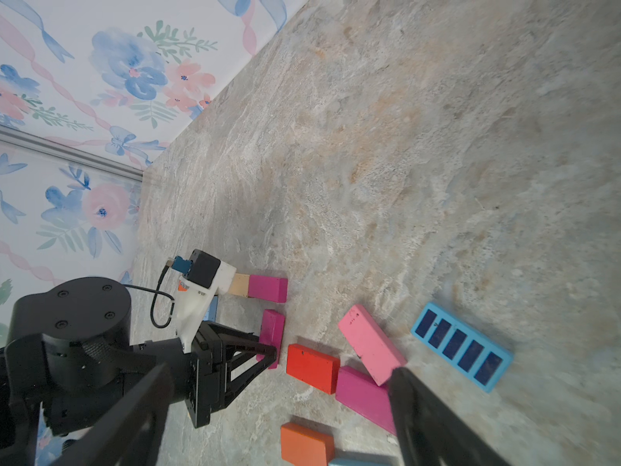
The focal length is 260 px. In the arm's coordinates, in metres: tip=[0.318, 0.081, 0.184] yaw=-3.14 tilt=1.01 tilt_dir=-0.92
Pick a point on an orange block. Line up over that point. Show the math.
Orange block: pixel (307, 447)
Where the gripper would land: (427, 345)
Gap right in the picture ≈ -0.126 m
Gap up in the picture ≈ -0.101 m
Picture right, in the arm's axes = (cos(yaw), sin(yaw)) = (cos(-3.14), sin(-3.14)) = (-1.000, -0.002)
Picture up, in the arm's axes = (-sin(yaw), cos(yaw)) = (0.002, -1.000)
Move = gap right × picture right + gap up × picture up = -0.126 × (-1.000, -0.002) + (-0.101) × (0.002, -1.000) = (0.126, 0.101) m
Target = tip + move = (0.318, 0.081) + (0.126, 0.101) = (0.444, 0.182) m
Length of the move = √(0.126² + 0.101²) = 0.161 m
Lined up already (within 0.02 m)? 0.161 ≥ 0.02, so no
